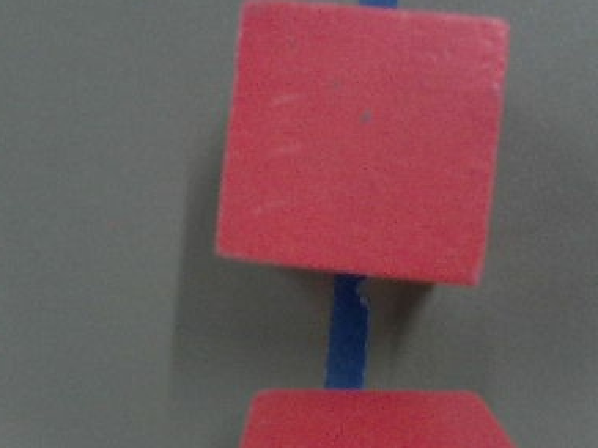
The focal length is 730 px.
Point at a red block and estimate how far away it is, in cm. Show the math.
Location: (362, 151)
Endpoints: (230, 125), (494, 154)
Span in pixels = sqrt((494 - 230)^2 + (154 - 125)^2) = 266 px
Real span: about 5.0 cm
Distance = focal length * real span / span in pixels = 730 * 5.0 / 266 = 13.7 cm
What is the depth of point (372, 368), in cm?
18.7
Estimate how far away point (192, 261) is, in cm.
19.0
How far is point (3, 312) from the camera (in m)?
0.194
